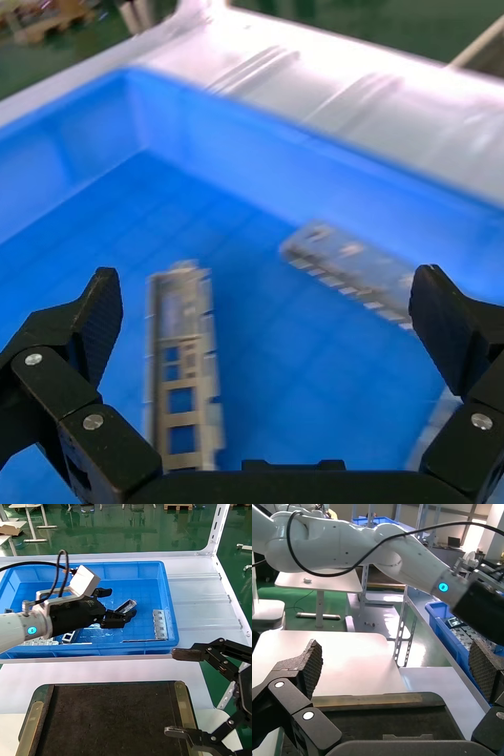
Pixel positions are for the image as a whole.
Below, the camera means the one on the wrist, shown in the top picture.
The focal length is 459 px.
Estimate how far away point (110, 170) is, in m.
0.373
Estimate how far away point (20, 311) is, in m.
0.284
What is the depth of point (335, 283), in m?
0.280
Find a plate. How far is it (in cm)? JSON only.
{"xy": [360, 268], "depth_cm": 27.5}
